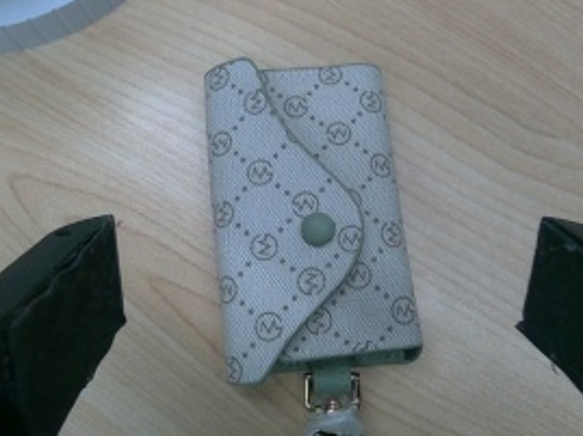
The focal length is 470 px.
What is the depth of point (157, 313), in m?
0.17
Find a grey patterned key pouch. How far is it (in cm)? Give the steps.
Position in the image: (315, 283)
Edge pixels: (219, 262), (403, 245)
Size in the image = √((403 - 219)² + (262 - 245)²) = 185 px
Actual size ≈ 6.0 cm
Depth = focal length · actual size / size in the image = 470 · 6.0 / 185 = 15.2 cm
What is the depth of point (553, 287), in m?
0.08
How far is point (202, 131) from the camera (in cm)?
18.4
